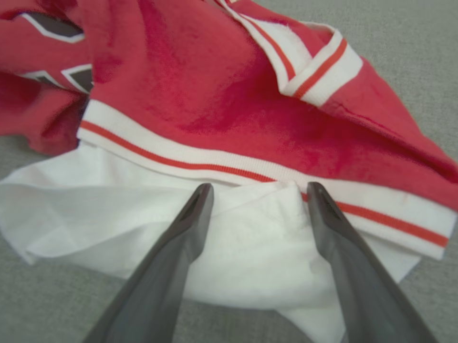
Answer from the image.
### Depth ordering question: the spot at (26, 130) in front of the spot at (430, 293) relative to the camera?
no

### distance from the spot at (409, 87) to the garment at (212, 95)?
119 millimeters

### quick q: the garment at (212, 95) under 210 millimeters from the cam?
yes

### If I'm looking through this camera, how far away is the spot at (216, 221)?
102 millimeters

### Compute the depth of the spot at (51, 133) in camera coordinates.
124 millimeters

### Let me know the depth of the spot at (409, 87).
133 millimeters

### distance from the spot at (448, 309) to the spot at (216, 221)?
93 millimeters

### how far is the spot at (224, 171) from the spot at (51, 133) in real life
90 millimeters

